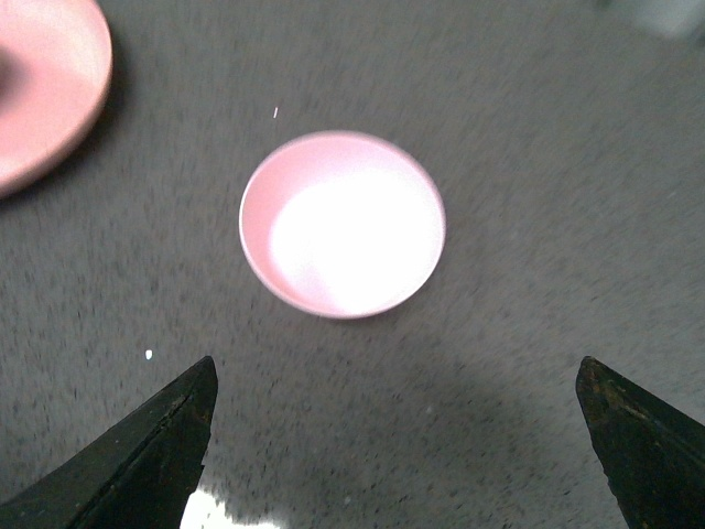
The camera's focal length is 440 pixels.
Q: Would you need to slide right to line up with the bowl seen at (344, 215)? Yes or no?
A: No.
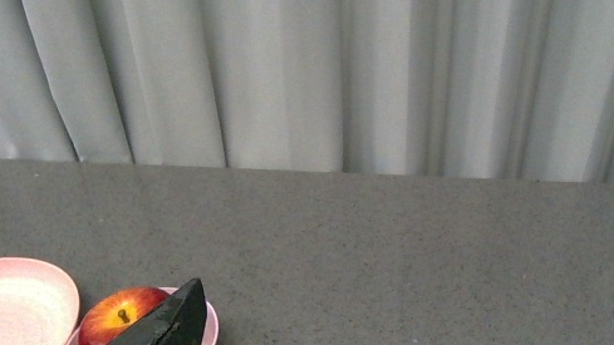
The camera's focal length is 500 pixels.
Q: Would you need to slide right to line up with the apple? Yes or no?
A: No.
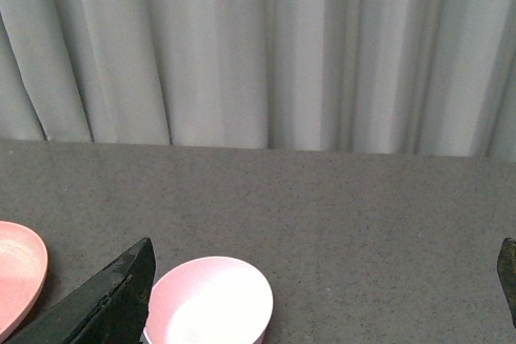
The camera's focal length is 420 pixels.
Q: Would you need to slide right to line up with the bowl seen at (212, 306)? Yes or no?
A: No.
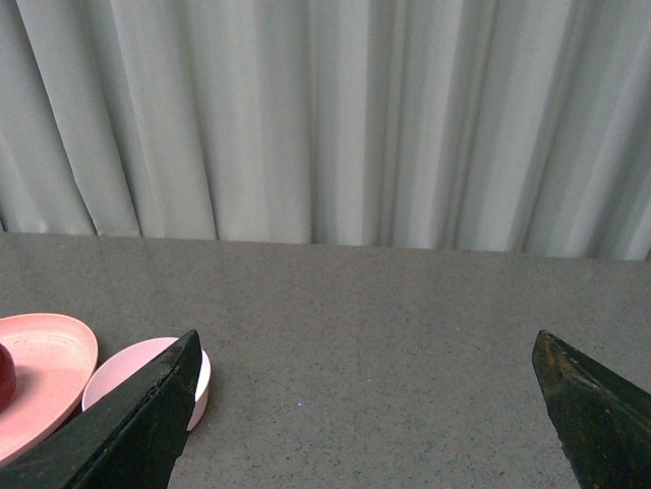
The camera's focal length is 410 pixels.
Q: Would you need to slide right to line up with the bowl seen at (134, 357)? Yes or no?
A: No.
